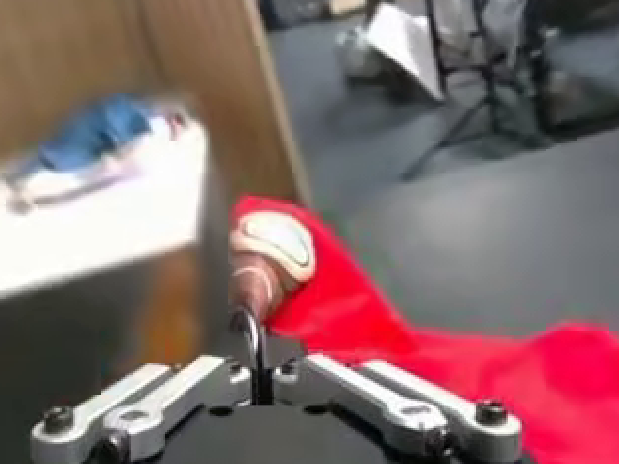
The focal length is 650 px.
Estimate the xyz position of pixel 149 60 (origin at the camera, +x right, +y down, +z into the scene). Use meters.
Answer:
(-0.345, -0.369, 1.355)

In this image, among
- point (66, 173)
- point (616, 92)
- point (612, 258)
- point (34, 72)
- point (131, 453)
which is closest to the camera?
point (131, 453)

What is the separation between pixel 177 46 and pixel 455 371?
3.333ft

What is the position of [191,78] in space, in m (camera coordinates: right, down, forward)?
(-0.230, -0.297, 1.230)

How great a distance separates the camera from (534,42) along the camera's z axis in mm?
2237

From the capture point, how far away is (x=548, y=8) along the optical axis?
12.638ft

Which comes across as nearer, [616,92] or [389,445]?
[389,445]

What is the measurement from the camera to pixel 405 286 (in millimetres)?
497

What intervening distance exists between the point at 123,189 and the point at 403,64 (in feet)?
8.287

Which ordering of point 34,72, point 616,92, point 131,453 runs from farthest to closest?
point 616,92
point 34,72
point 131,453

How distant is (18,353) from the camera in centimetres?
53.2

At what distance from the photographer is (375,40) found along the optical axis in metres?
3.155

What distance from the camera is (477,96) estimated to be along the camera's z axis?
3200mm

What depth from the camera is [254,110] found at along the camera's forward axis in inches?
41.91

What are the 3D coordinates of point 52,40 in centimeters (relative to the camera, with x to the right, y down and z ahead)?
(-53.3, -39.6, 127.7)

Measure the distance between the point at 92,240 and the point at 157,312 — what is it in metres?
0.227

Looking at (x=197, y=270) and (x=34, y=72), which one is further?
(x=34, y=72)

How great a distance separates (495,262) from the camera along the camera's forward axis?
1.632 feet

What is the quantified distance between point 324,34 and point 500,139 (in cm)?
311.9

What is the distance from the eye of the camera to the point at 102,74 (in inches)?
52.63

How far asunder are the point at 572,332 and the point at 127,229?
49.7 cm

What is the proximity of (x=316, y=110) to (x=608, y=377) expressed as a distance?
3384 millimetres

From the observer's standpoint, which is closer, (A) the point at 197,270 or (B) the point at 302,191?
(A) the point at 197,270
